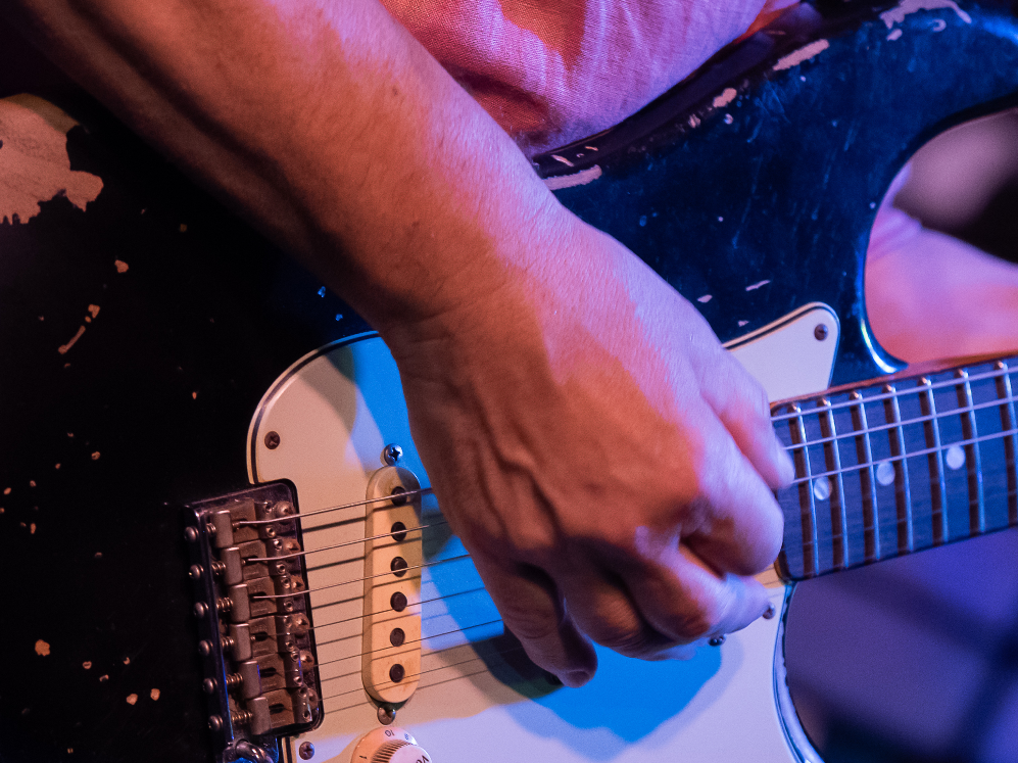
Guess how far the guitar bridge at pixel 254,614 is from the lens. 430 mm
